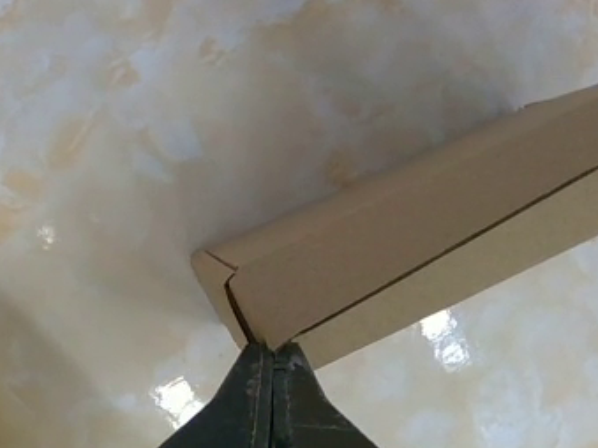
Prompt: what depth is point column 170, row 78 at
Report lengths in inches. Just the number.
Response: 8.7

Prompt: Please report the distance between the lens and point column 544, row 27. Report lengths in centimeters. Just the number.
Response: 26.0

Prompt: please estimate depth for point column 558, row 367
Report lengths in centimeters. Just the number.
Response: 26.9

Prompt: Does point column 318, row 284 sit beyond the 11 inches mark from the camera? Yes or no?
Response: no

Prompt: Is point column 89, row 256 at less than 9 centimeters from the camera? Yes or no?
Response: no

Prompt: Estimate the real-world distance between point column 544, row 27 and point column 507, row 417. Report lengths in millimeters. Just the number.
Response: 146

